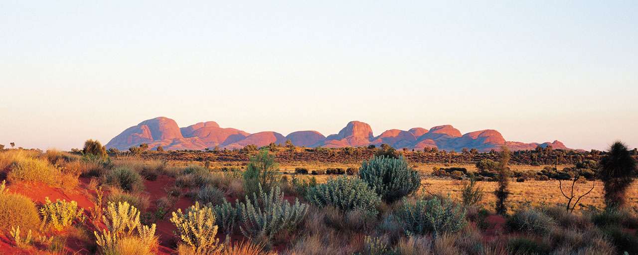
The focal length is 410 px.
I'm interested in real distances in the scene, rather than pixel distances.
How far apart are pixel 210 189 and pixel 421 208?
5431 millimetres

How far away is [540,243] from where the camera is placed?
7441 millimetres

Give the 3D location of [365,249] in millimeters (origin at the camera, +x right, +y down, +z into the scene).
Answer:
(748, 1986, 6621)

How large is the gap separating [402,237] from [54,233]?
5532 mm

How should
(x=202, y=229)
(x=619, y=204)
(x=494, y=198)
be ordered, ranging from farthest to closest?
(x=494, y=198), (x=619, y=204), (x=202, y=229)

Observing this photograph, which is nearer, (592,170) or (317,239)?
(317,239)

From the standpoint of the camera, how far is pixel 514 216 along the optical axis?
9.88 m

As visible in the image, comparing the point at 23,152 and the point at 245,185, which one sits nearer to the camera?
the point at 245,185

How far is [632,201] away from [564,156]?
55.4 metres

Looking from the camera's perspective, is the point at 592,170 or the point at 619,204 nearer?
the point at 619,204

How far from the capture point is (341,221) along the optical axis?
28.2 feet

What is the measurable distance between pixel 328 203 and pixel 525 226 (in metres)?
4.40

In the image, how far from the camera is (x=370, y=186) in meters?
11.6

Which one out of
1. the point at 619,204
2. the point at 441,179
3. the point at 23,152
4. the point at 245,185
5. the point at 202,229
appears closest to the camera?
the point at 202,229

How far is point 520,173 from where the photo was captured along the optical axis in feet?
148

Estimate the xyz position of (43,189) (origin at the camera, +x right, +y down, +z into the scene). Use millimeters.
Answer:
(-5685, 1279, 8406)

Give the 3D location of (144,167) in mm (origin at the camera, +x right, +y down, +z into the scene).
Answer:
(-5555, 1279, 13008)

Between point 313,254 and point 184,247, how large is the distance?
1.95m

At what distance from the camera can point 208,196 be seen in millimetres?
10078

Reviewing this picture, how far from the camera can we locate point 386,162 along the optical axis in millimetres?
12289

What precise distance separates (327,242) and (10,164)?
28.0 ft

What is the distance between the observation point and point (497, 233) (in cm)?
866

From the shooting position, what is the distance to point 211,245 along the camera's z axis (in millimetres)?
6418
